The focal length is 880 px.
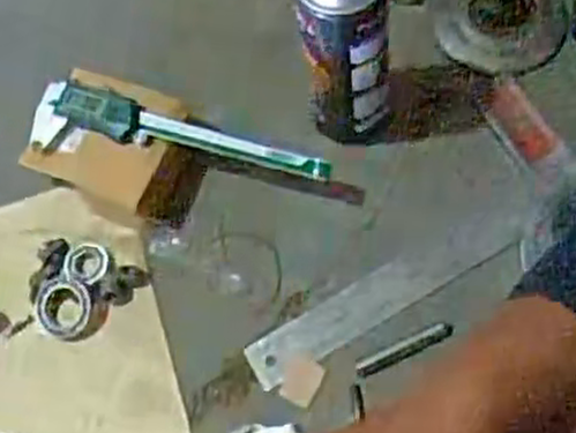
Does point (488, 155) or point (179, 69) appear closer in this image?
point (488, 155)

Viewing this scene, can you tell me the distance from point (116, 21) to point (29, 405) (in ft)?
1.237

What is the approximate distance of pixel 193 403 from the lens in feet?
2.162

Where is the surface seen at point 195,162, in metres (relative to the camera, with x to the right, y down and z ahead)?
(-0.069, -0.041, 0.664)

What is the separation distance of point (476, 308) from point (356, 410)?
0.114 meters

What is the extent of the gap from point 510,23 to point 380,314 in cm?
26.1

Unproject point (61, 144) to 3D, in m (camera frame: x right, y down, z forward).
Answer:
(-0.175, -0.056, 0.687)

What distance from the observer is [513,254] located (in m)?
0.656

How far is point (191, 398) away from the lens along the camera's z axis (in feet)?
2.166

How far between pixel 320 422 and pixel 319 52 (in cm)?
26.0

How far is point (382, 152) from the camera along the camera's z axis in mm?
682

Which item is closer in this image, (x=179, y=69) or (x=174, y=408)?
(x=174, y=408)

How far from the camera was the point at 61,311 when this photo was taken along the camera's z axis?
684 millimetres

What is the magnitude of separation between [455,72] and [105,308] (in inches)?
13.35

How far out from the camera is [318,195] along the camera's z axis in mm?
671

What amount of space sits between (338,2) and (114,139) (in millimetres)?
225

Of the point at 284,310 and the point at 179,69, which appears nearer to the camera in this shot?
the point at 284,310

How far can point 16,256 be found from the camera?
2.319ft

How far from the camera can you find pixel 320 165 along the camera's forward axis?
2.163 ft

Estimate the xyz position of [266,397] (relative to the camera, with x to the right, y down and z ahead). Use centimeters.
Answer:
(-1.5, 13.0, 64.7)

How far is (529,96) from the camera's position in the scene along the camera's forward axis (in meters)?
0.692
